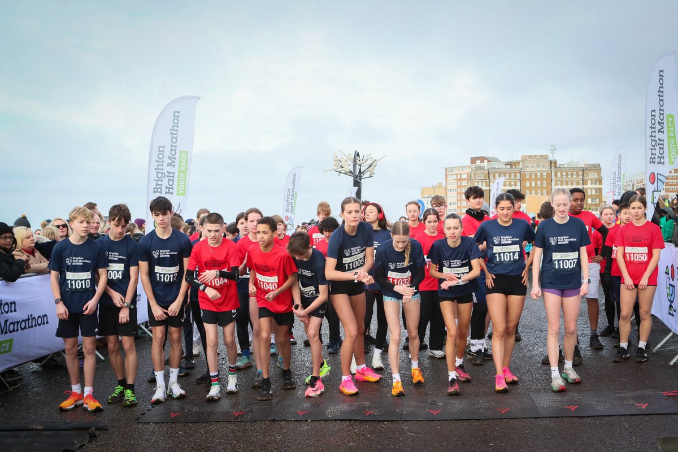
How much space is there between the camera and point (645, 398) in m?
4.76

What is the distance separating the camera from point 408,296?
516 centimetres

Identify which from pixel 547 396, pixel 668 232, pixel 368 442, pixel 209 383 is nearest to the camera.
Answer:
pixel 368 442

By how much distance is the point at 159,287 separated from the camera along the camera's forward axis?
5.43m

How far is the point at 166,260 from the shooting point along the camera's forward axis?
5414 mm

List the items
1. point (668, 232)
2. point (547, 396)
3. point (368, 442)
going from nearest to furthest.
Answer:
1. point (368, 442)
2. point (547, 396)
3. point (668, 232)

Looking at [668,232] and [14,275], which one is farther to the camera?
[668,232]

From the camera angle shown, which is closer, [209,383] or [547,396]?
[547,396]

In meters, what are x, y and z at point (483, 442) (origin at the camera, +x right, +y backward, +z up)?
(1.16, -3.92, -1.73)

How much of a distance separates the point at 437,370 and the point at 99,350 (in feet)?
18.0

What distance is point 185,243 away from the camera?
554 centimetres

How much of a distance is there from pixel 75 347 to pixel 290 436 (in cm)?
277

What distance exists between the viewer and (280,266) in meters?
5.36

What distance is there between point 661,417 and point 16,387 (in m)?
7.06

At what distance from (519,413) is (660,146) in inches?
269

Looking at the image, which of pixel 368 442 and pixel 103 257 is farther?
pixel 103 257

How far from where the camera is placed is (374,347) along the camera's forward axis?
7445 mm

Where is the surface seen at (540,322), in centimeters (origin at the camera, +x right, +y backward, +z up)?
(371, -898, -177)

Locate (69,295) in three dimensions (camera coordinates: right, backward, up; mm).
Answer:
(-2922, -5297, -756)

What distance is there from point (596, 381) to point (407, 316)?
223cm

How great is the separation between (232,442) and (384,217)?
4029 mm

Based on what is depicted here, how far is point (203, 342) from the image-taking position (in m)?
7.34

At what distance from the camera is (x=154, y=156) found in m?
9.60
